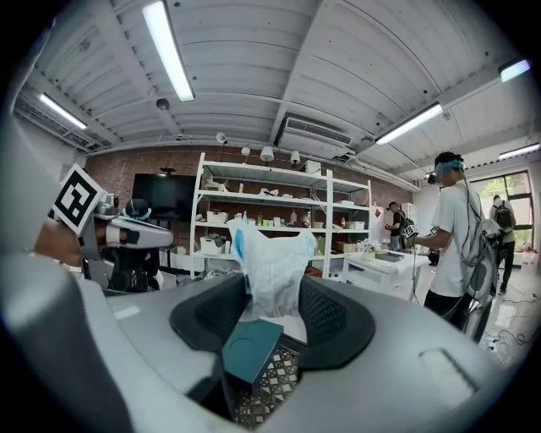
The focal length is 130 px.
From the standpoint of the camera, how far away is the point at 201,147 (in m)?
2.137

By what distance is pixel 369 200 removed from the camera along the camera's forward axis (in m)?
2.046

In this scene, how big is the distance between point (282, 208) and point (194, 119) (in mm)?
2361

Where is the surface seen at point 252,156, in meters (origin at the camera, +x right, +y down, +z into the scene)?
(-0.404, -1.093, 2.325)

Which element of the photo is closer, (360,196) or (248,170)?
(248,170)

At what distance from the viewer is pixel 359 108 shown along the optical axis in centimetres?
137.7

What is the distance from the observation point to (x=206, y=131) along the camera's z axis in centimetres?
218.8

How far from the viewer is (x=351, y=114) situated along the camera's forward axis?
5.059 ft

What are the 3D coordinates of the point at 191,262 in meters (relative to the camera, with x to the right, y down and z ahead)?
(-1.078, 0.651, 1.449)

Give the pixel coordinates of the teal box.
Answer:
(249, 348)

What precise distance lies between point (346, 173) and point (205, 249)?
318.8 cm

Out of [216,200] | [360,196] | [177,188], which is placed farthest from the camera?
[360,196]

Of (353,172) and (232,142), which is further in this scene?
(353,172)

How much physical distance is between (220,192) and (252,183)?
0.808 metres

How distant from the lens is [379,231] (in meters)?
2.134

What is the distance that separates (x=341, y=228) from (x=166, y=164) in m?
3.444

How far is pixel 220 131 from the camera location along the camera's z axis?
7.277 ft

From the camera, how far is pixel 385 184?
9.854ft
